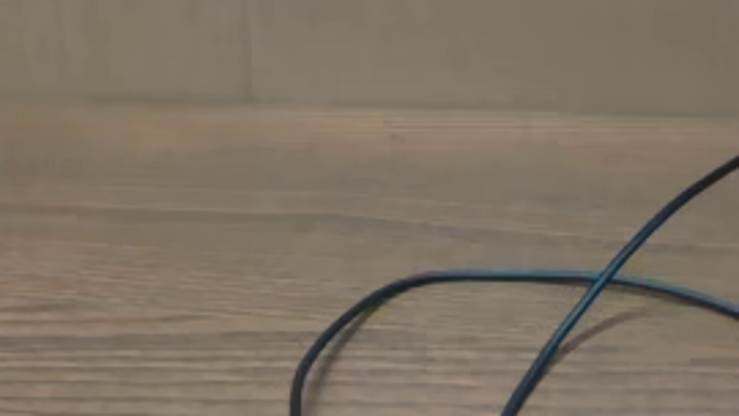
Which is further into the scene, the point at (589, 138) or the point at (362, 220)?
The point at (589, 138)
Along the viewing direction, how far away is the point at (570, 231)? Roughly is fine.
493 mm
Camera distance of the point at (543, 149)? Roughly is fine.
580 mm
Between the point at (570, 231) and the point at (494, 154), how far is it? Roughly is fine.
98 mm
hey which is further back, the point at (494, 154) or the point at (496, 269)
The point at (494, 154)
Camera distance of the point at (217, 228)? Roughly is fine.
505 mm
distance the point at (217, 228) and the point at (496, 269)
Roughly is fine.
158 mm
